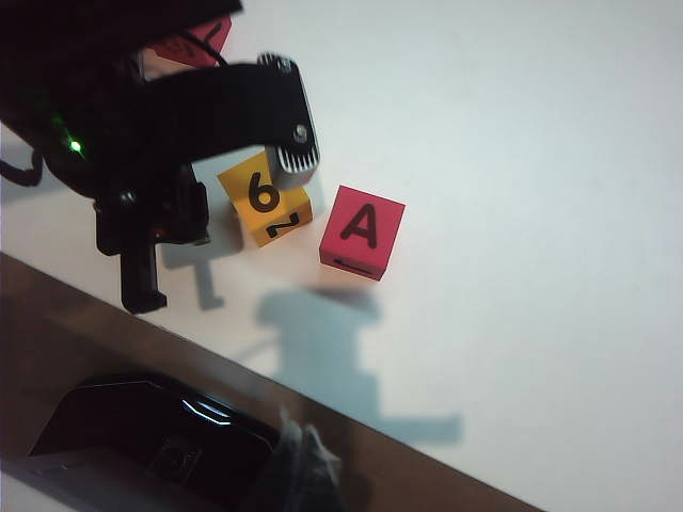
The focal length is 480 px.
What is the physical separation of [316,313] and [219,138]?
186 mm

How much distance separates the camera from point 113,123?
20.8 cm

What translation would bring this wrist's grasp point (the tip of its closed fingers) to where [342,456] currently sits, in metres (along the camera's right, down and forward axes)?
(-0.004, 0.411, 0.985)

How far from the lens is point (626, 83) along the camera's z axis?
0.436 meters

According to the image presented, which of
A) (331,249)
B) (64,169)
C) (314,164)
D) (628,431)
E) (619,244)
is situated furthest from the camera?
(619,244)

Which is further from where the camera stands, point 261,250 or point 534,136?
point 534,136

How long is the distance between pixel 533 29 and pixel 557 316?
26.1 centimetres

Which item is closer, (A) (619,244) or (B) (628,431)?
(B) (628,431)

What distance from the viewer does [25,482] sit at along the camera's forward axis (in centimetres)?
36.1

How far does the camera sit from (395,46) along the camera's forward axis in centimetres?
43.6

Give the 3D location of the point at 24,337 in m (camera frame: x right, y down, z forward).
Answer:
(-0.732, 0.188, 1.101)

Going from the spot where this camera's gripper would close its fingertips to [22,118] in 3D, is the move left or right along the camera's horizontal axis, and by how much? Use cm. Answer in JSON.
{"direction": "left", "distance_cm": 11.6}

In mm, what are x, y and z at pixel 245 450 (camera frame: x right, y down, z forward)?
(-202, 390, 968)

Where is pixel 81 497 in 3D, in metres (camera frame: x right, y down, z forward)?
(-0.342, 0.313, 0.626)

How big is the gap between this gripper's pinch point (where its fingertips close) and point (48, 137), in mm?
174

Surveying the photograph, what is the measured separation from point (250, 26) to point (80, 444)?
0.869m

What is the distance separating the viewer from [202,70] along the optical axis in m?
0.231

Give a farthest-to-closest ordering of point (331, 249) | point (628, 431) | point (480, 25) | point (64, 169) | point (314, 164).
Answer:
1. point (480, 25)
2. point (628, 431)
3. point (331, 249)
4. point (314, 164)
5. point (64, 169)

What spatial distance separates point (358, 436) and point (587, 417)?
784 mm

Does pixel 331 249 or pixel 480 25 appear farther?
pixel 480 25

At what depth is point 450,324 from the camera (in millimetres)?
385

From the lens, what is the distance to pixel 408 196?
1.334ft

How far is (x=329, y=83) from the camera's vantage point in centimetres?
42.6

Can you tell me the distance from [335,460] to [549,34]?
92.6 cm

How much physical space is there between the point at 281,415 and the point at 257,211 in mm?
834

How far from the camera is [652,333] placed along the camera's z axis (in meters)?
0.389

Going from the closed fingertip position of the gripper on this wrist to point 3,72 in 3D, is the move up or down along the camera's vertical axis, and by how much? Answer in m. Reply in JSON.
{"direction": "up", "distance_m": 0.100}
